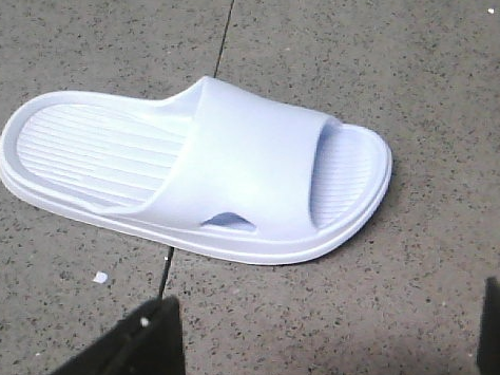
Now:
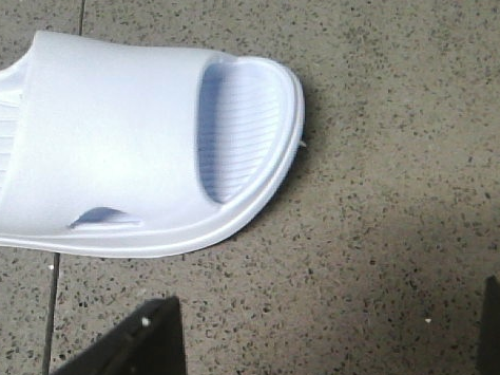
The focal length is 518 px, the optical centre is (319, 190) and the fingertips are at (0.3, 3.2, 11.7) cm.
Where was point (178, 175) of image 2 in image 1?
[295, 199]
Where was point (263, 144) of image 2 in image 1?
[355, 190]
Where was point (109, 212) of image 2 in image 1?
[233, 219]
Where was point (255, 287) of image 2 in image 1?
[330, 303]
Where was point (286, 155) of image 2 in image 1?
[374, 201]
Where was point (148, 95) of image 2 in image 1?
[280, 137]
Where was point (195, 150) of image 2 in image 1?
[310, 183]
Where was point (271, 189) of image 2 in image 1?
[358, 226]
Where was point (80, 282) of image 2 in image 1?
[187, 274]
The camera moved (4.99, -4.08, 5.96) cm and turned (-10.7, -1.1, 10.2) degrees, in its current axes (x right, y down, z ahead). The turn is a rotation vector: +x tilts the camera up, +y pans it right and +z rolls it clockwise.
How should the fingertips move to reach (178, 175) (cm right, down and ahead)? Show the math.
Same point in image 1: (295, 199)
Lens distortion: small
With the camera's turn undone = (295, 199) rotated by (10.7, 1.1, -10.2) degrees = (298, 105)
Disparity in x = 298 - 178 = 120 px
Pixels from centre = 298 - 319 = -21 px
Depth = (focal length × move right - pixels from centre × move ahead) / disparity = (518 × 4.99 - (-21) × 5.96) / 120 = (2584.82 - (-125.16)) / 120 = 2709.98 / 120 = 22.6 cm
Right of the camera = (x - centre x) × depth / focal length = (178 - 319) × 22.6 / 518 = -6.2 cm
Down from the camera = (y - centre y) × depth / focal length = (175 - 190) × 22.6 / 518 = -0.7 cm
From the fingertips = (right, down, depth) - fingertips = (-6.2, -0.7, 22.6) - (0.3, 3.2, 11.7) = (-6.5, -3.9, 10.9) cm
Would closing now pinch that exact spot? no
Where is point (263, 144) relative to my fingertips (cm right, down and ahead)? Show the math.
Same point in image 1: (355, 190)
Lens distortion: small
With the camera's turn undone = (355, 190) rotated by (10.7, 1.1, -10.2) degrees = (356, 85)
Disparity in x = 356 - 263 = 93 px
Pixels from centre = 356 - 319 = 37 px
Depth = (focal length × move right - pixels from centre × move ahead) / disparity = (518 × 4.99 - 37 × 5.96) / 93 = (2584.82 - 220.52) / 93 = 2364.3 / 93 = 25.4 cm
Right of the camera = (x - centre x) × depth / focal length = (263 - 319) × 25.4 / 518 = -2.7 cm
Down from the camera = (y - centre y) × depth / focal length = (144 - 190) × 25.4 / 518 = -2.3 cm
From the fingertips = (right, down, depth) - fingertips = (-2.7, -2.3, 25.4) - (0.3, 3.2, 11.7) = (-3.0, -5.5, 13.7) cm
Would closing now pinch that exact spot? no
